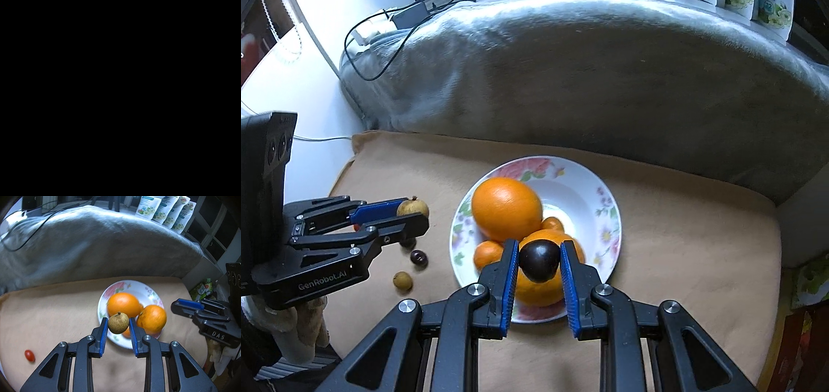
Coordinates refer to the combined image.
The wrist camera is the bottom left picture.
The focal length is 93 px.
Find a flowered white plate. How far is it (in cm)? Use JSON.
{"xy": [139, 289], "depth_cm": 26.7}
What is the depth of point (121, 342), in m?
0.178
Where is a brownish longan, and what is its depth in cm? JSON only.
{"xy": [118, 323], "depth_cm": 10.9}
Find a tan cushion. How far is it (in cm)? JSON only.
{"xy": [52, 316], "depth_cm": 19.1}
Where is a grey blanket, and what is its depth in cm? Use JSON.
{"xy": [97, 246], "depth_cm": 16.1}
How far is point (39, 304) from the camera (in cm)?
19.1
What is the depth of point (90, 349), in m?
0.067
